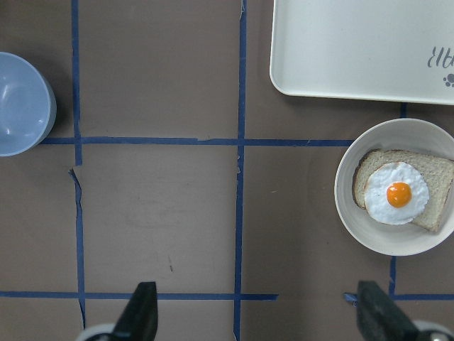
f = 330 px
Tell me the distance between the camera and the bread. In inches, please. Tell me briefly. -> The bread is at a depth of 18.8 inches.
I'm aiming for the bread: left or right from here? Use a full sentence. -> From the hand's current position, the bread is to the right.
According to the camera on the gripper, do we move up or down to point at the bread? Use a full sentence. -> To point straight at the bread, the robot's hand shifts in its camera picture up.
